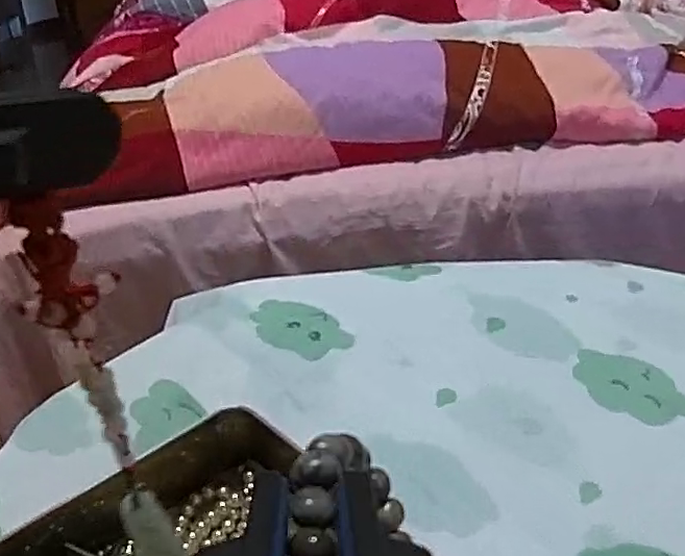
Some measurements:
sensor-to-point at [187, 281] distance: 83.0 centimetres.
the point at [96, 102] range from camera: 11.1 centimetres.
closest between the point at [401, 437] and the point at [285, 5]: The point at [401, 437].
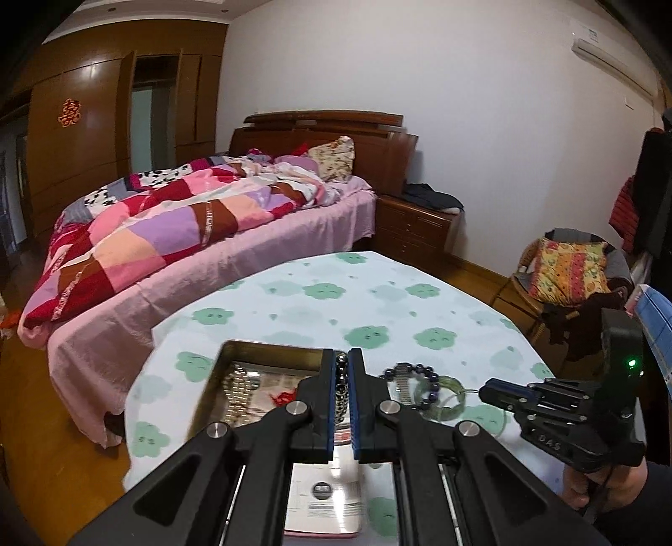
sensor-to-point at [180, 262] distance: 74.4 centimetres.
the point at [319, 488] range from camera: 18.1 centimetres.
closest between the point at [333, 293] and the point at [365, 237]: The point at [333, 293].
